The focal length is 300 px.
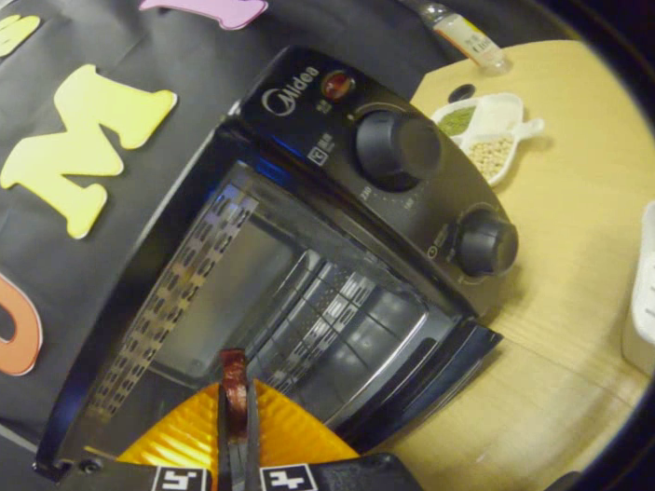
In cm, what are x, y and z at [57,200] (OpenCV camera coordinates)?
(-48.0, -11.0, 37.7)

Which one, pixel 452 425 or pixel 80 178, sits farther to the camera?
pixel 80 178

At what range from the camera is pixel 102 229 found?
0.416 m

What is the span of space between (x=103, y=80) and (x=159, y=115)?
182mm

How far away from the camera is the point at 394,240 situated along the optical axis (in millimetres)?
134

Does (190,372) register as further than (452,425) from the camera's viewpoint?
Yes

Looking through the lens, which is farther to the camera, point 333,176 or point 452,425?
point 452,425

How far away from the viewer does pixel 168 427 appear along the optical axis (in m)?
0.076

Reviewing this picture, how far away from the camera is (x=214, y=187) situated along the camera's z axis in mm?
99

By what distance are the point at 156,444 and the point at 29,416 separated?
794 millimetres

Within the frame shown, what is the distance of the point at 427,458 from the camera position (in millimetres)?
131

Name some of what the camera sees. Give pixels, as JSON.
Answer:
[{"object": "pale wooden tabletop", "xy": [557, 297]}, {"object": "small bottle", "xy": [459, 30]}, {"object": "black toaster oven", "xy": [323, 242]}]

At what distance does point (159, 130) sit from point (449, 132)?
0.468 meters

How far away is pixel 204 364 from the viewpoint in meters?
0.314

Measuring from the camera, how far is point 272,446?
7.6cm

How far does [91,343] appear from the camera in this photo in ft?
0.287

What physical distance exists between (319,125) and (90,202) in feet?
1.668

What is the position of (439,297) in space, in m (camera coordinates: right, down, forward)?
(0.066, 0.032, 0.162)
